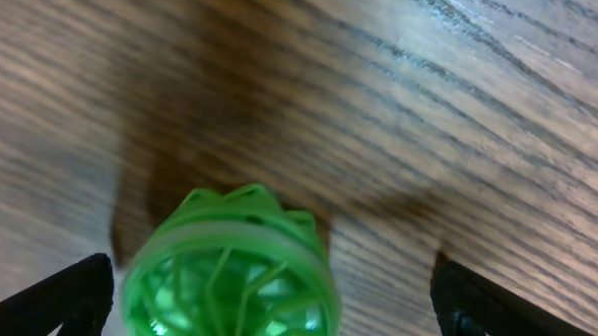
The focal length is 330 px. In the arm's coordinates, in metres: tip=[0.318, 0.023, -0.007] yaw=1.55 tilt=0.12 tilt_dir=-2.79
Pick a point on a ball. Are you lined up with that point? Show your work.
Ball: pixel (230, 265)
Where the gripper would land: (271, 271)
Offset right in the image ≈ -0.008 m
Offset up in the image ≈ 0.017 m
Image right, in the arm's axes = (cos(yaw), sin(yaw)) = (cos(1.55), sin(1.55)) = (0.021, 1.000)
Image up, in the arm's axes = (-sin(yaw), cos(yaw)) = (-1.000, 0.021)
Move = offset right × image right + offset up × image up = -0.008 × (0.021, 1.000) + 0.017 × (-1.000, 0.021) = (-0.017, -0.008) m
Target = tip + move = (0.318, 0.023) + (-0.017, -0.008) = (0.301, 0.015) m
Length of the move = √((-0.017)² + (-0.008)²) = 0.019 m
Lined up (within 0.02 m)? 0.019 < 0.02, so yes
